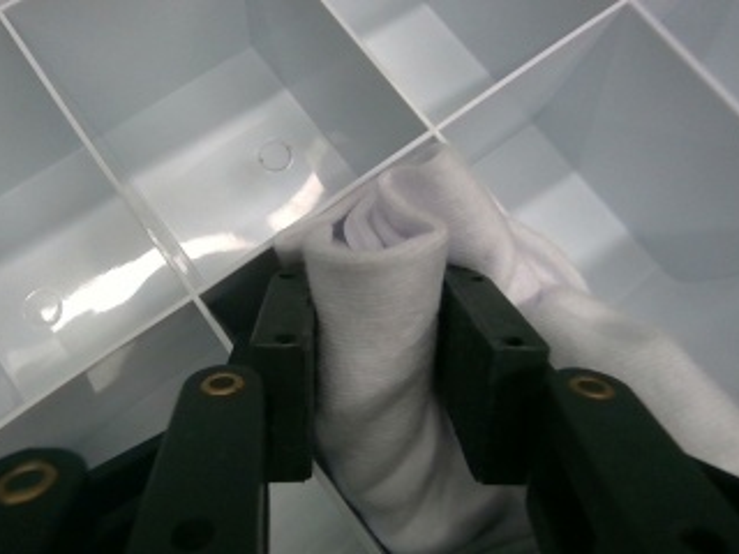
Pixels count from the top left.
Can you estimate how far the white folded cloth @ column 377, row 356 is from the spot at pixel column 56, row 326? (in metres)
roughly 0.164 m
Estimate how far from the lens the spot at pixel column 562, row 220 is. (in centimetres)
roughly 25.1 cm
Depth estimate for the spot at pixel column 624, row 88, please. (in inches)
roughly 8.5 in
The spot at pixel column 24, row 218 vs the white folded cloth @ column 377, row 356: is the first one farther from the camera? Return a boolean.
true
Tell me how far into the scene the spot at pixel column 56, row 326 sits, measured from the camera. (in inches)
roughly 7.5 in
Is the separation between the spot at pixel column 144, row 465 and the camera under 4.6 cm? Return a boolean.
false
